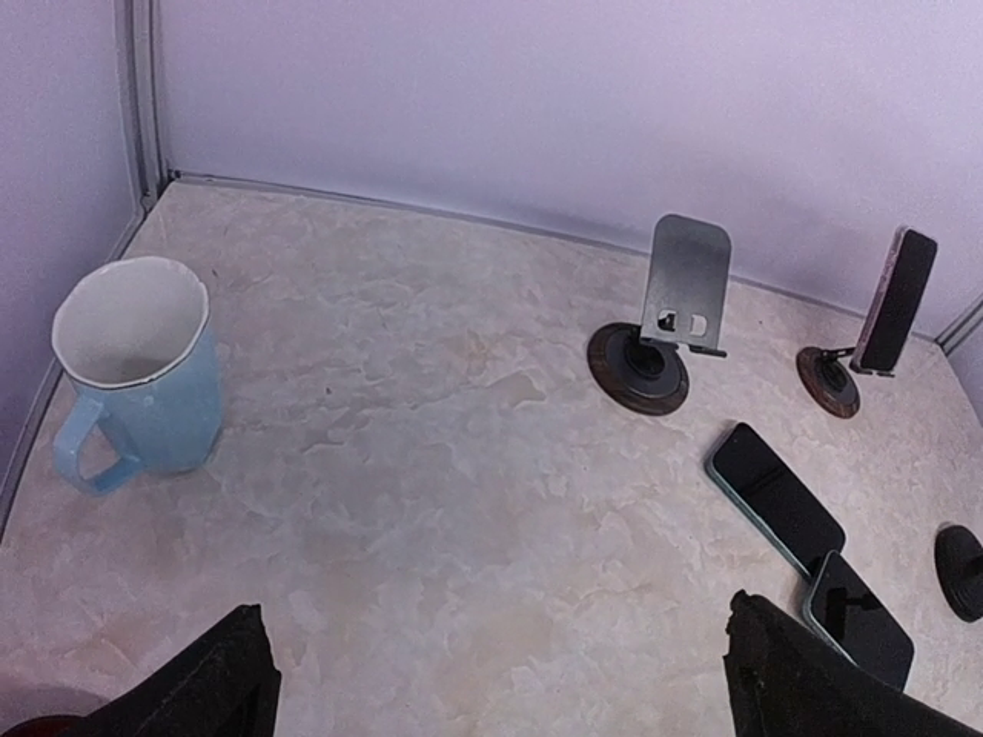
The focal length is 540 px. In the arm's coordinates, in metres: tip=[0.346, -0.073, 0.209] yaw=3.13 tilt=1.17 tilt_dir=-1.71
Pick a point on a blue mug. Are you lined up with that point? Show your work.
Blue mug: at (131, 333)
Going straight down, the gripper lands at: (392, 707)
Error right in the image: about -0.171 m
Error up in the image: about 0.161 m
Image right, in the arm's axes = (cos(yaw), sin(yaw)) = (cos(3.13), sin(3.13)) = (-1.000, 0.012)
Image up, in the arm's axes = (-sin(yaw), cos(yaw)) = (-0.012, -1.000)
Move = error right * image right + error up * image up = -0.171 * (-1.000, 0.012) + 0.161 * (-0.012, -1.000) = (0.169, -0.163) m
Goal = tip + move = (0.346, -0.073) + (0.169, -0.163) = (0.515, -0.236) m
Length of the move = sqrt(0.169^2 + (-0.163)^2) = 0.235 m
Lined up (within 0.02 m)? 0.235 >= 0.02, so no
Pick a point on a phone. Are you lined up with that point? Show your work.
Phone: at (745, 467)
Going straight down, the gripper lands at: (392, 707)
Error right in the image: about 0.263 m
Error up in the image: about 0.171 m
Image right, in the arm's axes = (cos(yaw), sin(yaw)) = (cos(3.13), sin(3.13)) = (-1.000, 0.012)
Image up, in the arm's axes = (-sin(yaw), cos(yaw)) = (-0.012, -1.000)
Move = error right * image right + error up * image up = 0.263 * (-1.000, 0.012) + 0.171 * (-0.012, -1.000) = (-0.265, -0.168) m
Goal = tip + move = (0.346, -0.073) + (-0.265, -0.168) = (0.081, -0.241) m
Length of the move = sqrt((-0.265)^2 + (-0.168)^2) = 0.314 m
Lined up (within 0.02 m)? 0.314 >= 0.02, so no
